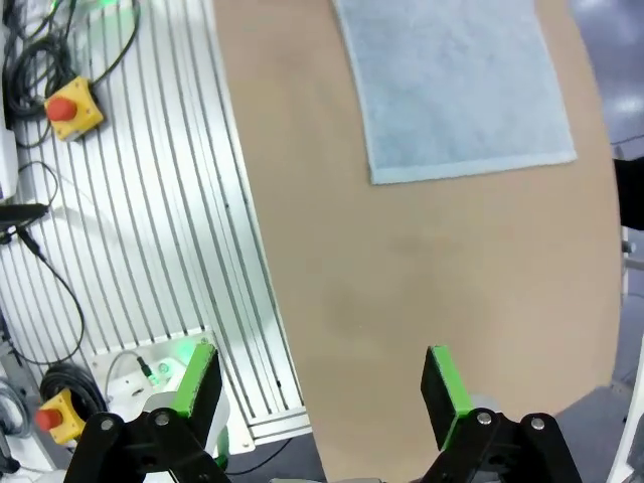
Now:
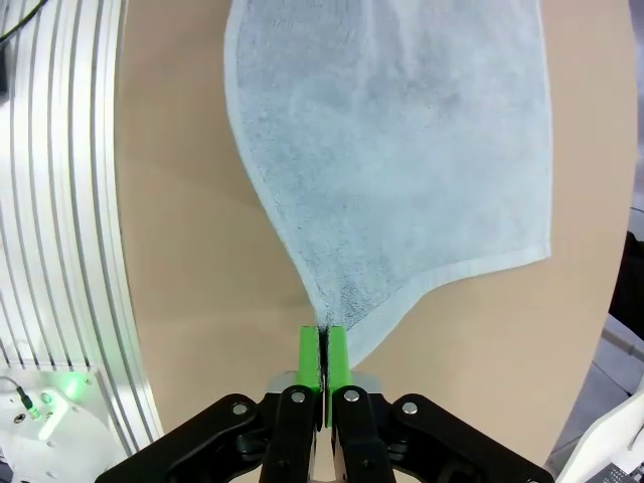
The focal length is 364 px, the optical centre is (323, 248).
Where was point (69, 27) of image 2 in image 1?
[155, 65]
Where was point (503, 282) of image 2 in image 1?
[514, 174]
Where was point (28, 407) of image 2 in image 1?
[148, 375]
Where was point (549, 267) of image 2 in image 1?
[548, 160]
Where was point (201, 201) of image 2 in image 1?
[298, 143]
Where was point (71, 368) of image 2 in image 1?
[187, 334]
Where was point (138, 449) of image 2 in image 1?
[250, 408]
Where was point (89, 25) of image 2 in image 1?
[171, 62]
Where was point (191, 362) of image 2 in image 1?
[305, 262]
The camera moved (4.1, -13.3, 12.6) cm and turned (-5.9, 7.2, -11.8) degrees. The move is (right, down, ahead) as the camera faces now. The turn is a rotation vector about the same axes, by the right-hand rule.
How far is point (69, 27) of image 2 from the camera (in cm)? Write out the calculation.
In image 1: (155, 65)
Lens distortion: too large to triangulate
Depth ≈ 28.9 cm
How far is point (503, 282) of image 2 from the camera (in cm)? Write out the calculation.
In image 1: (514, 174)
Lens distortion: too large to triangulate
Depth ≈ 34.0 cm
